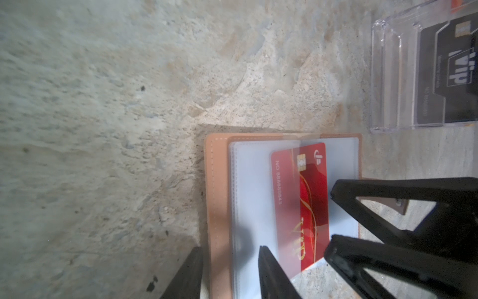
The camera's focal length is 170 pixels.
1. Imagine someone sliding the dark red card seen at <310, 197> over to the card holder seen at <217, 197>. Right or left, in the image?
Left
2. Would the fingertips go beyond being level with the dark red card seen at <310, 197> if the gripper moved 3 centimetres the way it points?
No
